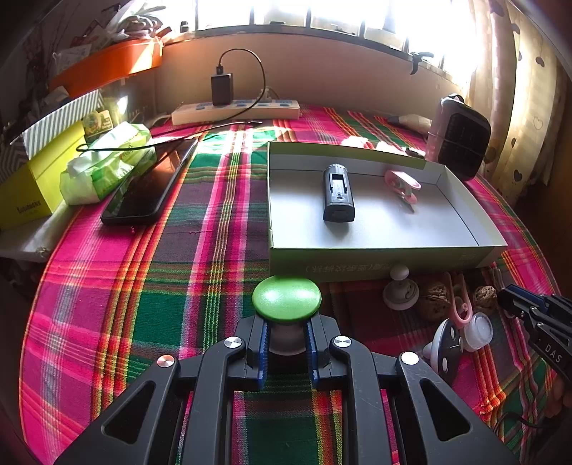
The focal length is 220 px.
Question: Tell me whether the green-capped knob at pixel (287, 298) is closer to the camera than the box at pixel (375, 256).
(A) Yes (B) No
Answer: A

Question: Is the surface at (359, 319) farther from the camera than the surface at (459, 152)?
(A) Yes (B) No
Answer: B

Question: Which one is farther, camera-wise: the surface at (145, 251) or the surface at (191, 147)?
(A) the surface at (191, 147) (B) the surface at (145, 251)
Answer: A

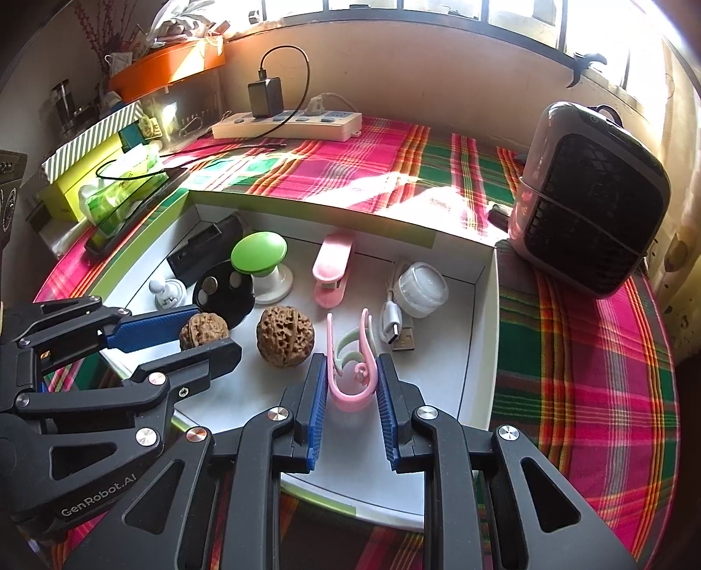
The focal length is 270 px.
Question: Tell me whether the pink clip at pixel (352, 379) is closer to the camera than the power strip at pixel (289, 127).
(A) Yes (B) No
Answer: A

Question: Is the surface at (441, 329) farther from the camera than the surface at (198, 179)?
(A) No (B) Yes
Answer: A

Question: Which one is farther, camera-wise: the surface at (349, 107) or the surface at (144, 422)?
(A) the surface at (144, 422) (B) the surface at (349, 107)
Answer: B

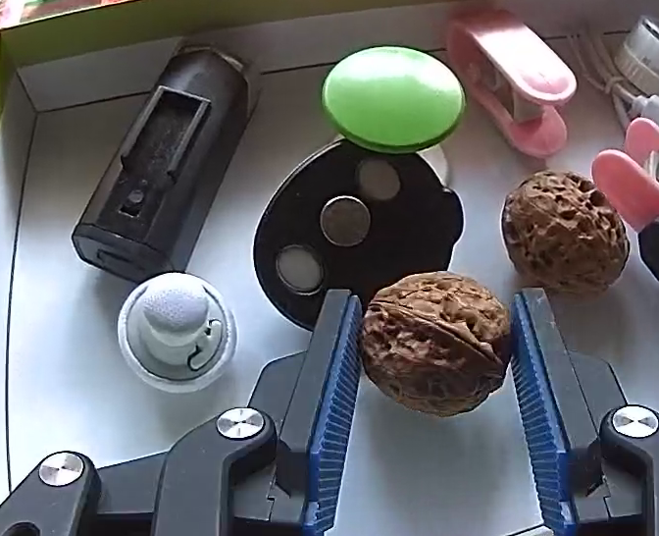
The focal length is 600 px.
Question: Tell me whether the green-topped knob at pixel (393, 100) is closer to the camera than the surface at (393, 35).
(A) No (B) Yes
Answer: B

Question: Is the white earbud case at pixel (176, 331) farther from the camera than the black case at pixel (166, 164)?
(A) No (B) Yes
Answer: A

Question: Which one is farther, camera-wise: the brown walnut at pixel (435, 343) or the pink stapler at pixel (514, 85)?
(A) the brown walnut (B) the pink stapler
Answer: B

